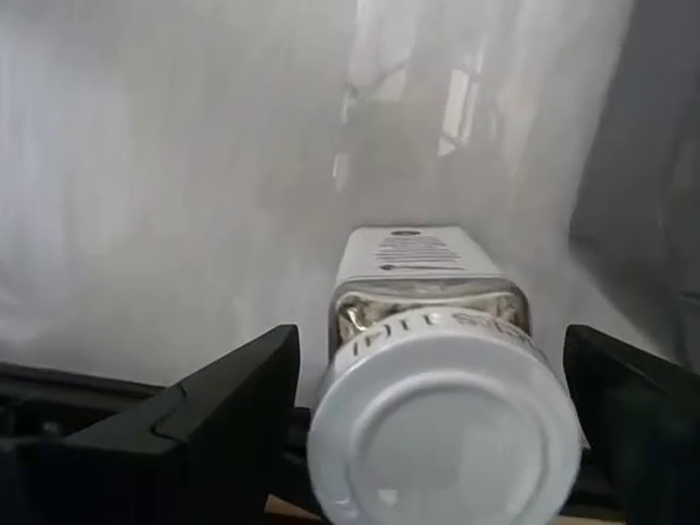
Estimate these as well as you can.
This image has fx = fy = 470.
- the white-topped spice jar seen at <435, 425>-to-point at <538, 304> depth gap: 10.2cm.
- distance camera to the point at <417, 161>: 16.7cm.
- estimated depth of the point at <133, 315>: 18.8cm.
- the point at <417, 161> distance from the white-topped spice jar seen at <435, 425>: 11.1cm.
